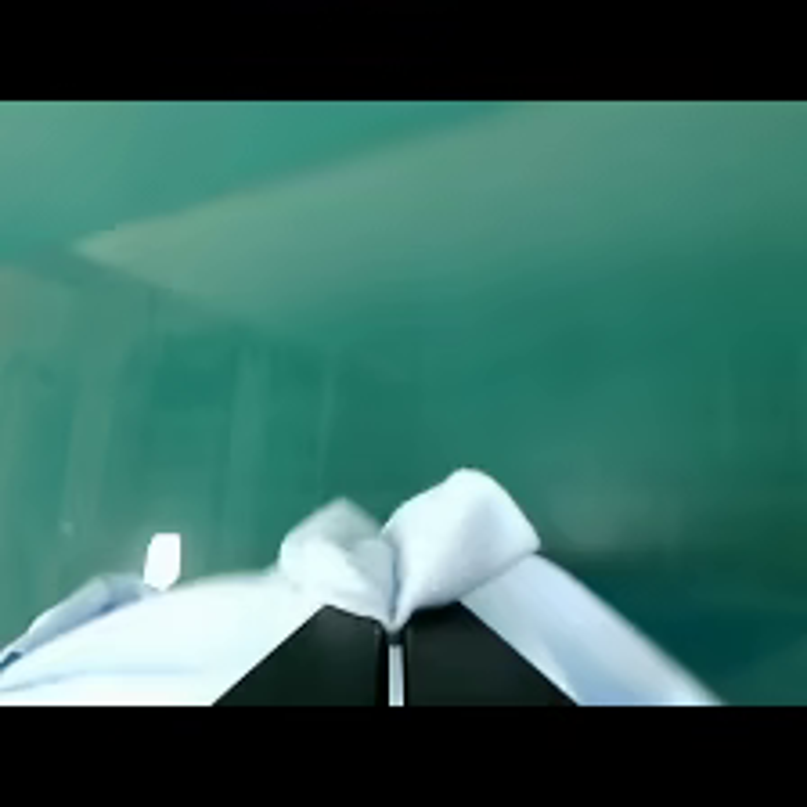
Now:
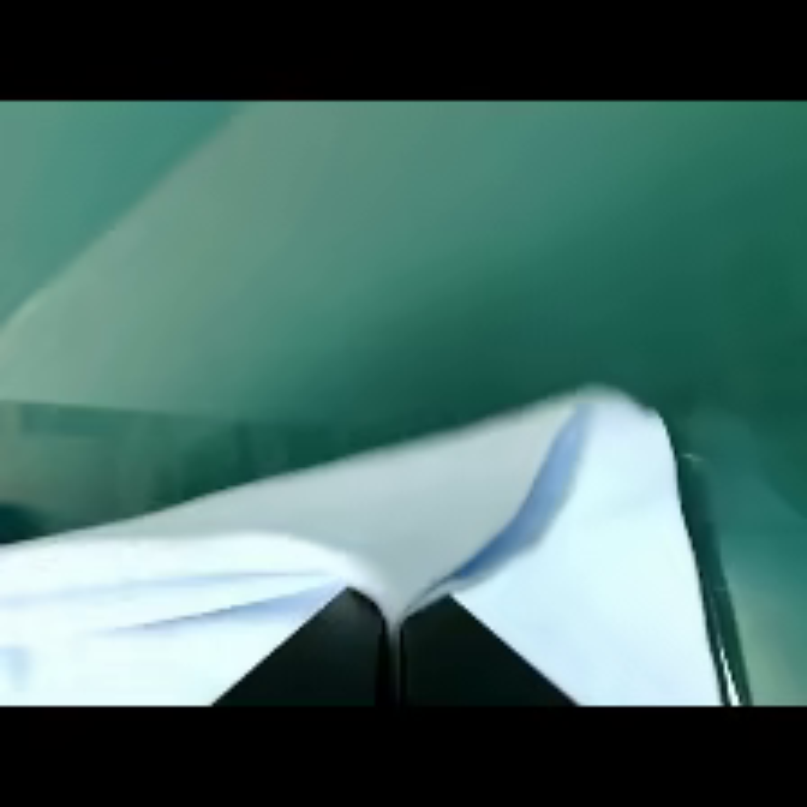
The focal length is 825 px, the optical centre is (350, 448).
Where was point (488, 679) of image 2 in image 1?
on the gripper
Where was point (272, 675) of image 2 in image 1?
on the gripper
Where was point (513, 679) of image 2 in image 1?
on the gripper
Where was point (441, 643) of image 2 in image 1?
on the gripper
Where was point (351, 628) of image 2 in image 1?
on the gripper
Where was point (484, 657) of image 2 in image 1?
on the gripper
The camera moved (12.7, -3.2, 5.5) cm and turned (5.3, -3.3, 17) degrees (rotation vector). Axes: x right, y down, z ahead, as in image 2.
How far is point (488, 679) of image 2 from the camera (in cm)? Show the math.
Match in image 1: it moves with the camera, so can't triangulate
Depth by eye ~ 13.3 cm
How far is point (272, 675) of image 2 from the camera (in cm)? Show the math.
Match in image 1: it moves with the camera, so can't triangulate
Depth by eye ~ 13.7 cm
